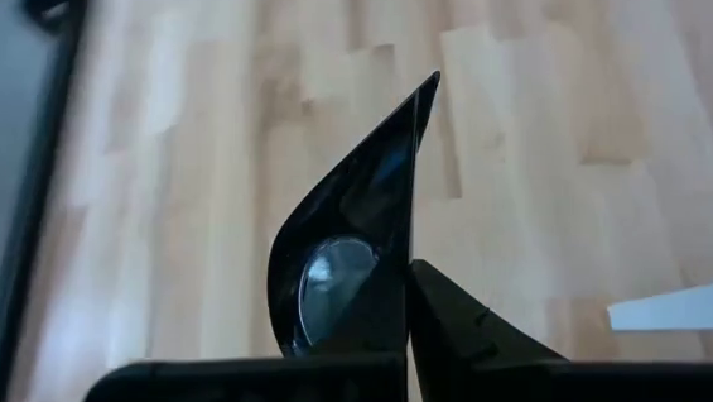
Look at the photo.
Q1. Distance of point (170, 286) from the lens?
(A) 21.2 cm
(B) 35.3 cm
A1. (B)

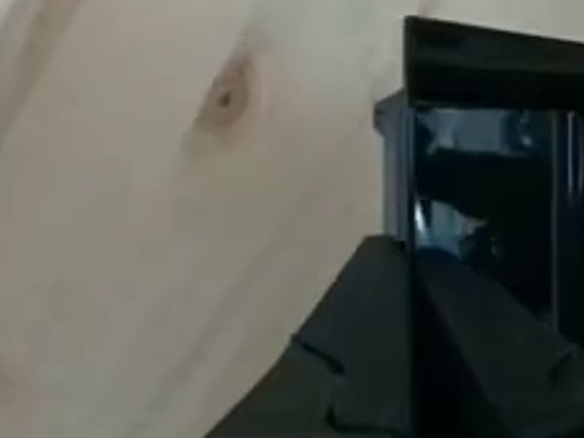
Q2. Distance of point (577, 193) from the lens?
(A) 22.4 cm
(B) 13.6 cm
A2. (B)

